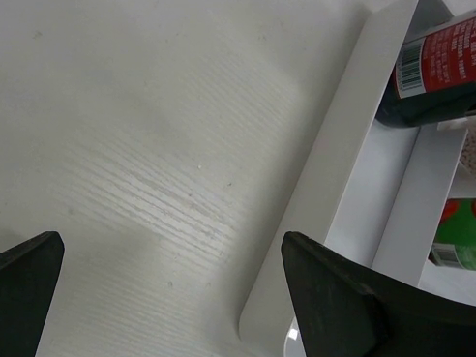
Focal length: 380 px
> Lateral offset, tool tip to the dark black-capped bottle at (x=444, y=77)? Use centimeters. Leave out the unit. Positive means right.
+16.4
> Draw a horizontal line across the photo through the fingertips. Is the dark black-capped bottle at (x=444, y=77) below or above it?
above
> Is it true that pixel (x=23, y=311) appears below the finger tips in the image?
yes
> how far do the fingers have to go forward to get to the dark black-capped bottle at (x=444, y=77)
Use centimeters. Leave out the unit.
11.9
